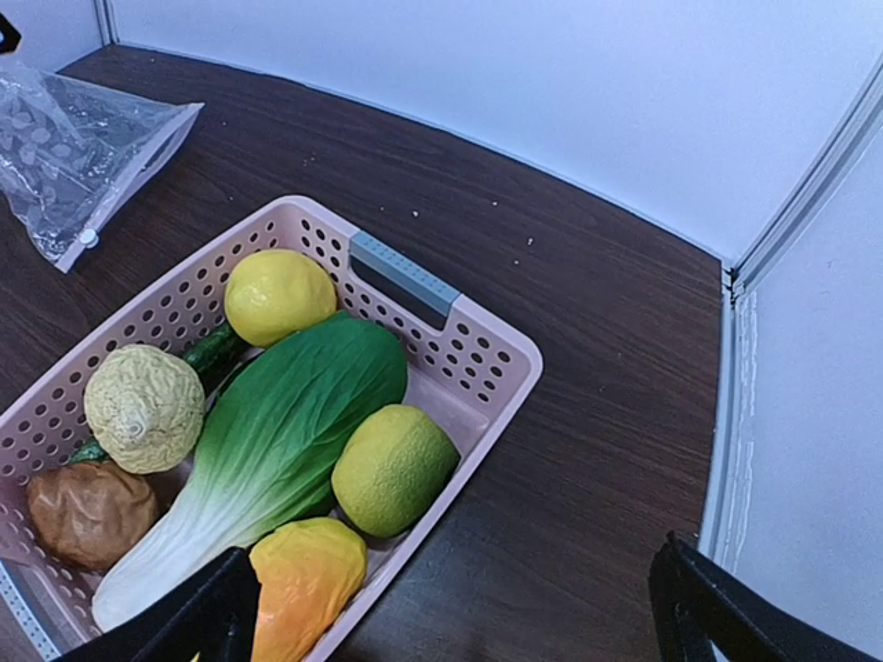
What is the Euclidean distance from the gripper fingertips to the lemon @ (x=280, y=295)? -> 220 mm from the fingertips.
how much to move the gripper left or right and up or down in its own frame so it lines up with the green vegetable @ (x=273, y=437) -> It's 92 mm to the left and 55 mm down.
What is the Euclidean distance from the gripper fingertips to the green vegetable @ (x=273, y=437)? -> 162 mm from the fingertips.
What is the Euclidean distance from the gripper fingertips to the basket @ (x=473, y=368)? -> 205 mm from the fingertips.
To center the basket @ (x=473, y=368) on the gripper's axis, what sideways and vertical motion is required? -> The in-plane displacement from the gripper axis to the basket @ (x=473, y=368) amounts to 14 mm to the right and 54 mm down.
